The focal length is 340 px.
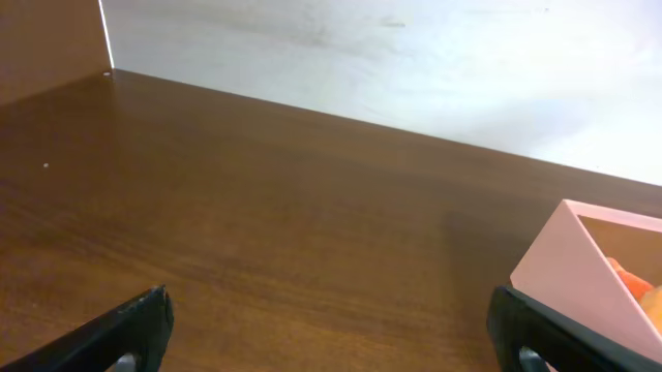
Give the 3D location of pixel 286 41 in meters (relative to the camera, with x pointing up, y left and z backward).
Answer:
(0.253, 0.081, -0.583)

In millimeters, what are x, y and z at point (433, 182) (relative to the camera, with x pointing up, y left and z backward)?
(7, -145, -482)

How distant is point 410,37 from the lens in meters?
0.54

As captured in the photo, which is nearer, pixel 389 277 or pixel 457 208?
pixel 389 277

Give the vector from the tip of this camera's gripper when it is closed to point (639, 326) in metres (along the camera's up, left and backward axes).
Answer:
(-0.047, -0.178, -0.097)

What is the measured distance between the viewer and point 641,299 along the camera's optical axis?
0.851ft

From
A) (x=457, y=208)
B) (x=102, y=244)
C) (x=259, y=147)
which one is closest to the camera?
(x=102, y=244)

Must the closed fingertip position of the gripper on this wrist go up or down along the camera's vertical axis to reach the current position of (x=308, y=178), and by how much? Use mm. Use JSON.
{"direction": "up", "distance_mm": 45}

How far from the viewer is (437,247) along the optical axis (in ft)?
1.21

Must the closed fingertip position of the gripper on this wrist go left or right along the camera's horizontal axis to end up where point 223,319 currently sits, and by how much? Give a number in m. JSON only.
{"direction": "left", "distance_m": 0.084}

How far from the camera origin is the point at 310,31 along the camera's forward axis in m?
0.57

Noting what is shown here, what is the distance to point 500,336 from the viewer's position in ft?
0.29

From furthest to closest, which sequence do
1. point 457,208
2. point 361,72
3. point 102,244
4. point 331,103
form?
point 331,103, point 361,72, point 457,208, point 102,244

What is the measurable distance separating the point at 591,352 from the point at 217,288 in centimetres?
27.3

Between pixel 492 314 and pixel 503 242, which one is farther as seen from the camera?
pixel 503 242

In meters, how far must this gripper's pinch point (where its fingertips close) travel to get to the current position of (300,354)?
0.18

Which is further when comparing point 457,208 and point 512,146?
point 512,146

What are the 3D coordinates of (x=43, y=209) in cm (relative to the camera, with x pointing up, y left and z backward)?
(-2.2, 28.8, -33.2)

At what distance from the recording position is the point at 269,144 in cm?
50.6

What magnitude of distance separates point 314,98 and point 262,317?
449mm

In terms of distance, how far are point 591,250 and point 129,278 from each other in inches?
14.39

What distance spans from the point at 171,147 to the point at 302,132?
0.20 m

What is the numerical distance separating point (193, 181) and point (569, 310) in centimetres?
39.1

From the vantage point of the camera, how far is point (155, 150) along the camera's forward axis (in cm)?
44.7

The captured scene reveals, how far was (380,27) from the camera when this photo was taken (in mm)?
542

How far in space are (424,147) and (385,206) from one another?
0.670 ft

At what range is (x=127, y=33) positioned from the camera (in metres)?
0.63
